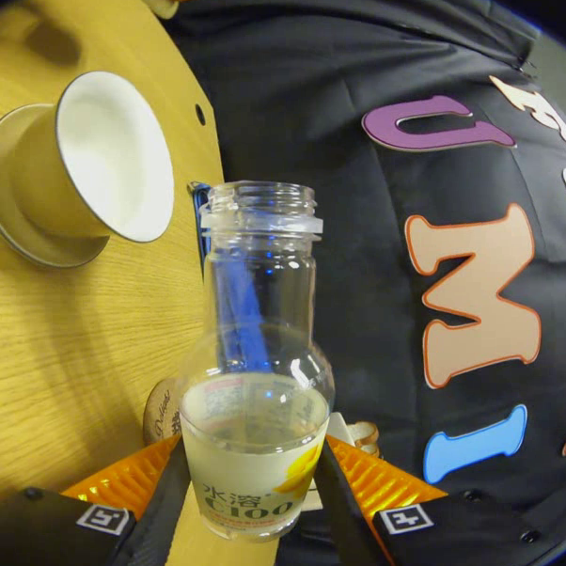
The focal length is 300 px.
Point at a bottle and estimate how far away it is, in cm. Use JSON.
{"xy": [258, 383], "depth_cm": 9.5}
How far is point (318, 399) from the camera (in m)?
0.10
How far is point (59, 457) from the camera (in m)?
0.11
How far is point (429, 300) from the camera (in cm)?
49.2
